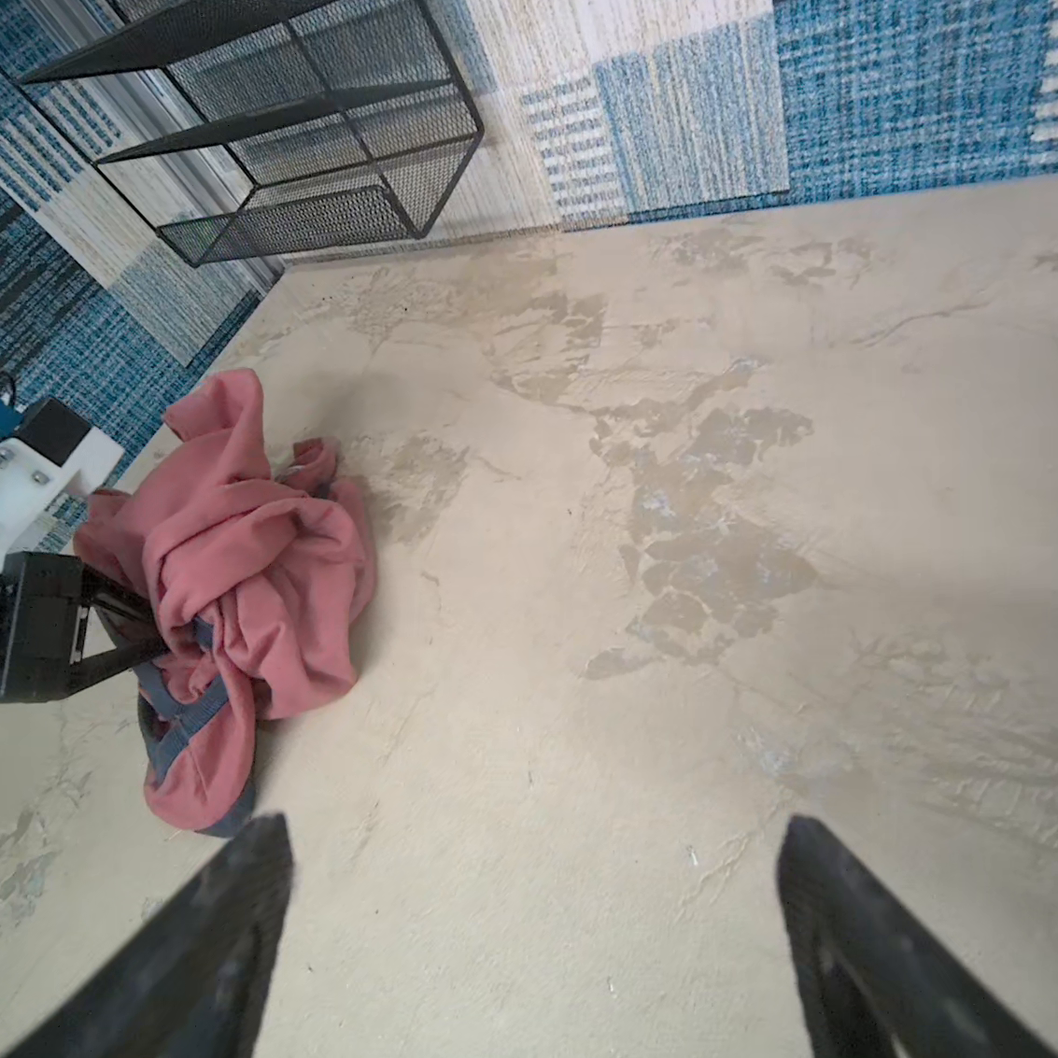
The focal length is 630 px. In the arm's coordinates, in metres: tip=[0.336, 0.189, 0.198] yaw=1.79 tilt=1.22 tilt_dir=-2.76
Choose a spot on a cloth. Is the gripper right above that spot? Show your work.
Cloth: pixel (247, 550)
Where the gripper would land: (737, 990)
Offset right in the image ≈ -0.204 m
Offset up in the image ≈ 0.181 m
Image right, in the arm's axes = (cos(yaw), sin(yaw)) = (cos(1.79), sin(1.79)) = (-0.217, 0.976)
Image up, in the arm's axes = (-sin(yaw), cos(yaw)) = (-0.976, -0.217)
Move = offset right * image right + offset up * image up = -0.204 * (-0.217, 0.976) + 0.181 * (-0.976, -0.217) = (-0.132, -0.238) m
New position = tip + move = (0.336, 0.189) + (-0.132, -0.238) = (0.204, -0.049) m
Length of the move = sqrt((-0.132)^2 + (-0.238)^2) = 0.272 m
Lined up (within 0.02 m)? 0.272 >= 0.02, so no
